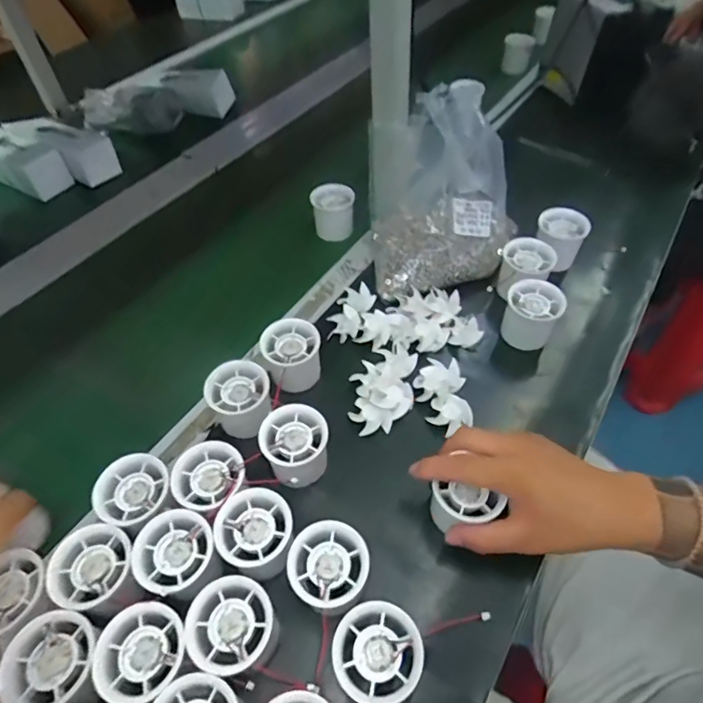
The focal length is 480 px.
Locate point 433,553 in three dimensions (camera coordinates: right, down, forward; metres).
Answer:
(0.071, 0.174, 0.418)

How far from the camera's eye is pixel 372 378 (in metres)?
0.484

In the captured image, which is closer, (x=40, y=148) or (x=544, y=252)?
(x=544, y=252)

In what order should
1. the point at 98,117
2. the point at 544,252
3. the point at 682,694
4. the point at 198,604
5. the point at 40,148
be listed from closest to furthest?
1. the point at 198,604
2. the point at 682,694
3. the point at 544,252
4. the point at 40,148
5. the point at 98,117

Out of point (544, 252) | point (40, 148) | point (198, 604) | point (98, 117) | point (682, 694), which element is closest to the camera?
point (198, 604)

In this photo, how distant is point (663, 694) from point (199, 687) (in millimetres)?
362

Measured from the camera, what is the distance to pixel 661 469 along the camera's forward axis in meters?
1.406

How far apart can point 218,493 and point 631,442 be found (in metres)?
1.388

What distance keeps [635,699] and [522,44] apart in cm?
98.8

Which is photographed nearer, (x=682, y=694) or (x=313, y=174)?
(x=682, y=694)

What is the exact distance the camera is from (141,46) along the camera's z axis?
1760 millimetres

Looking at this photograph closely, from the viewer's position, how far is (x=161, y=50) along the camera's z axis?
1.743 m

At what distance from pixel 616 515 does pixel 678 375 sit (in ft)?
4.214

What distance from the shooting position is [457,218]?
0.556 metres

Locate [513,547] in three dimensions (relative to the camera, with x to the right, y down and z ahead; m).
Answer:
(0.119, 0.144, 0.356)

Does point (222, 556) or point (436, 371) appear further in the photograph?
point (436, 371)

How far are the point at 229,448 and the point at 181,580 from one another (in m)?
0.101

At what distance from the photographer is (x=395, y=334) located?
0.509 meters

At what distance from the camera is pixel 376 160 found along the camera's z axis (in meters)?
0.570

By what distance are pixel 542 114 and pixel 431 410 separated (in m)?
0.724

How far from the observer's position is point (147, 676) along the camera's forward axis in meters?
0.310

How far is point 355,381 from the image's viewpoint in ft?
1.585

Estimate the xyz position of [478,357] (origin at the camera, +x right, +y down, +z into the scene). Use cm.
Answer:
(13.6, 0.6, 51.9)
